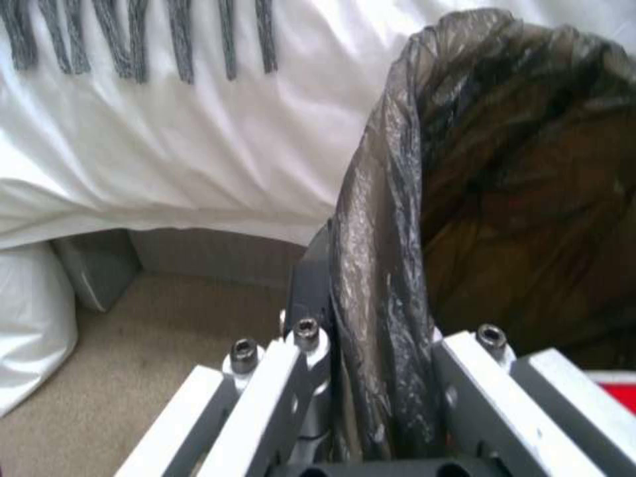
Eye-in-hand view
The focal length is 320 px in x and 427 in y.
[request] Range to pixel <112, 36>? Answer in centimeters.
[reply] Approximately 36 centimeters.
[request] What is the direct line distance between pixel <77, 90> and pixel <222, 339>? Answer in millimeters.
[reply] Just about 387 millimeters.
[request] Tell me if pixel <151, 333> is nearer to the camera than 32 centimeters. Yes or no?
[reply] no
